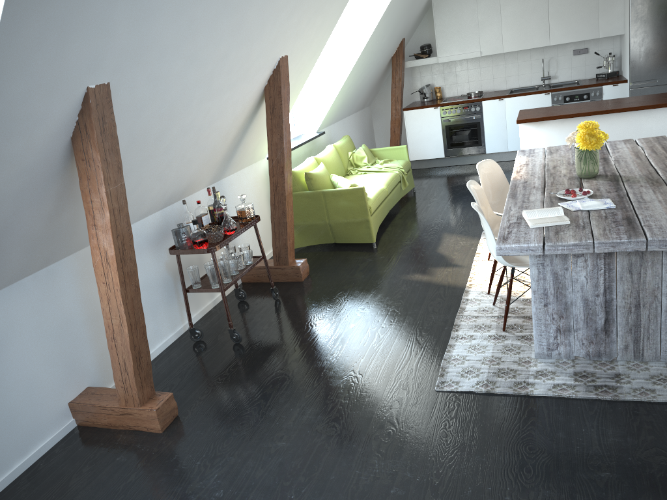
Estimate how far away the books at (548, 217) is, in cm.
317.0
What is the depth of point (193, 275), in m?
4.107
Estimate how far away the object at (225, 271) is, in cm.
415.2
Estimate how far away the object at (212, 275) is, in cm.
408.9
